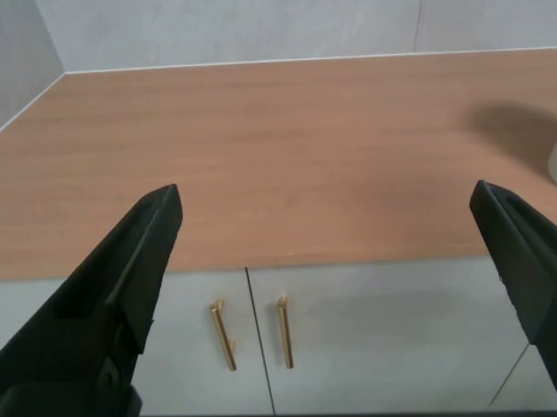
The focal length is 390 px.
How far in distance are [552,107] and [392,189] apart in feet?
1.279

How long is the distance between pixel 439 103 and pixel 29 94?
76.4 centimetres

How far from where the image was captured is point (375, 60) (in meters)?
0.866

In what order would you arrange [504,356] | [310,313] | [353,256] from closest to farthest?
[353,256] < [310,313] < [504,356]

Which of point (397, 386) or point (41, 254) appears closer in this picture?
point (41, 254)

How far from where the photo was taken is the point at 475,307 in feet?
1.612

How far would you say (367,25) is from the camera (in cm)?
83.8

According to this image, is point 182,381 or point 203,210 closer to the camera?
point 203,210

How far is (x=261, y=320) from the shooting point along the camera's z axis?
0.503 m

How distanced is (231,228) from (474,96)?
53.3cm

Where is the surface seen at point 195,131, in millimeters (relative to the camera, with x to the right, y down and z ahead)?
(-134, -124, 637)

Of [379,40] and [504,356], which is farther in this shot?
[379,40]

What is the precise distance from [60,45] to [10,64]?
0.555 feet

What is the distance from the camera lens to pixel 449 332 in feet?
1.762

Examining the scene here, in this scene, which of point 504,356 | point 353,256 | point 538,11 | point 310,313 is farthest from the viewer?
point 538,11

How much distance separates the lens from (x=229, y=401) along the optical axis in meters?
0.695

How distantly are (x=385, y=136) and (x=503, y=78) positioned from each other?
356 mm

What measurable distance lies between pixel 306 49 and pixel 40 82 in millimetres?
550

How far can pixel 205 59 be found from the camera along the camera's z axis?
2.920 ft

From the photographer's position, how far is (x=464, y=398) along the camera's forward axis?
705 millimetres

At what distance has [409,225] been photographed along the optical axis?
425mm

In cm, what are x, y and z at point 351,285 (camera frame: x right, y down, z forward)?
(8.5, 9.0, 45.1)

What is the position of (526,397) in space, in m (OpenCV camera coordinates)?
(0.478, 0.366, 0.716)
